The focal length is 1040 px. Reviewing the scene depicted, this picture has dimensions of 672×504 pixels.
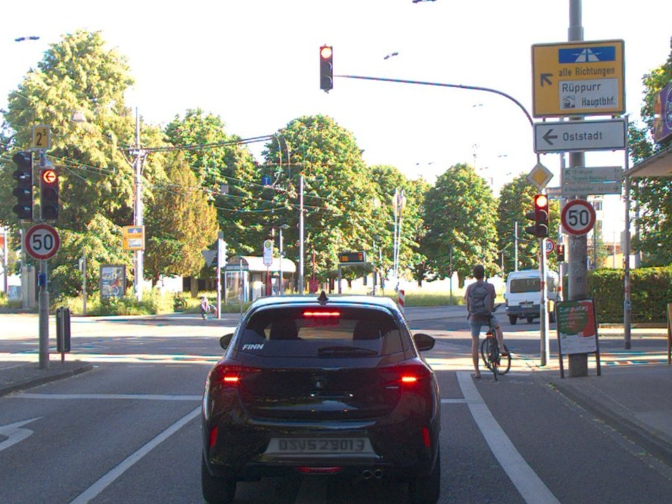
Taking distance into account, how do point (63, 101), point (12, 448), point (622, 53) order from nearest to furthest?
point (12, 448)
point (622, 53)
point (63, 101)

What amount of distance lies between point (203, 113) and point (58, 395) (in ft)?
211

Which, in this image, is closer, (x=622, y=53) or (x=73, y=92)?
(x=622, y=53)

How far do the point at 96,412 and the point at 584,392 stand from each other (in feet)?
21.2

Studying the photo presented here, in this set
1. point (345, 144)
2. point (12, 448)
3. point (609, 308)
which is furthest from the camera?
point (345, 144)

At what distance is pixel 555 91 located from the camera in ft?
57.7

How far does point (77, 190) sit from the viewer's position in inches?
2343

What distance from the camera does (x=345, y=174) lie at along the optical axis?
75.0 metres

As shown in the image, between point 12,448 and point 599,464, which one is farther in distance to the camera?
point 12,448

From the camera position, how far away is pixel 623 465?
898 cm

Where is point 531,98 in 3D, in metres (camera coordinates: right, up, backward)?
(3.30, 2.45, -17.54)

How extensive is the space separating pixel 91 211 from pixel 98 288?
15.1ft

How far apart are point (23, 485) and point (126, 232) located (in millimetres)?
49197

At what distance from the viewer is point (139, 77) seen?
205 feet

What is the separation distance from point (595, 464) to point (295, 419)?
10.8 feet

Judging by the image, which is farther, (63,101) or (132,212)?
(132,212)

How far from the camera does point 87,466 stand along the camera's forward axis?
8749mm

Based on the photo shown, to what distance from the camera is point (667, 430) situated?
33.1ft

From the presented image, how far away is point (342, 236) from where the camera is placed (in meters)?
77.6

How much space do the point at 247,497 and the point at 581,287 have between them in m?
31.9

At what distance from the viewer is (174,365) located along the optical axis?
19.6 meters

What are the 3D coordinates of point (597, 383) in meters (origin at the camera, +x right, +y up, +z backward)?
(3.84, -1.84, -15.13)

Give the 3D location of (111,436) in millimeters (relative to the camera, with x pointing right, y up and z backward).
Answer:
(-2282, -1789, -10594)
